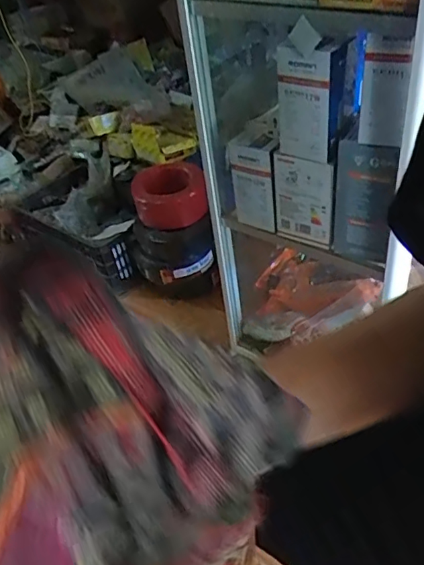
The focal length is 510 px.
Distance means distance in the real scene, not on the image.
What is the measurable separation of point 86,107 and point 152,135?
673 mm

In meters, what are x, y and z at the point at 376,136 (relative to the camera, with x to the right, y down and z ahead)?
(0.224, -0.198, 0.690)

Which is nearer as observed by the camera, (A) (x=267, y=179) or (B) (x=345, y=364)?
(B) (x=345, y=364)

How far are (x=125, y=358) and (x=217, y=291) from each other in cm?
125.4

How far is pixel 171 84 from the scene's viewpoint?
6.325ft

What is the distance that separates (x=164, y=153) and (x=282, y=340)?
77.1 cm

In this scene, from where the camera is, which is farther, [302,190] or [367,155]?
[302,190]

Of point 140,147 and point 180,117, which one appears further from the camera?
point 180,117

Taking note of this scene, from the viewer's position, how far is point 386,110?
67.2 cm

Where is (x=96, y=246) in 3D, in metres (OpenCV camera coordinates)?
(-0.327, -0.101, 1.480)

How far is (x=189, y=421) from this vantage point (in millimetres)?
237

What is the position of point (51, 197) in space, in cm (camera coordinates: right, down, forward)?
(-55.9, -29.7, 184.1)

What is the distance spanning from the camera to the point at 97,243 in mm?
1483

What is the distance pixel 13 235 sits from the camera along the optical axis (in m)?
1.96

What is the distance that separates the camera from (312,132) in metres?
0.74

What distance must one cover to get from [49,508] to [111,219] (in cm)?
160.4

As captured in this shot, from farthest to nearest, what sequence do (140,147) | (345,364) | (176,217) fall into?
(140,147) → (176,217) → (345,364)

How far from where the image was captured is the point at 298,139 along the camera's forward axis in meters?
0.76

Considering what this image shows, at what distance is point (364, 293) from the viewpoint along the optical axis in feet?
3.25

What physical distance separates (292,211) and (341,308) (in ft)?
0.82

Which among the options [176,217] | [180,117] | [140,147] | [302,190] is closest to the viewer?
[302,190]

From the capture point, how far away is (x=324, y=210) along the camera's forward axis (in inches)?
32.15

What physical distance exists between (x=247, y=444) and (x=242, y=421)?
0.040 feet
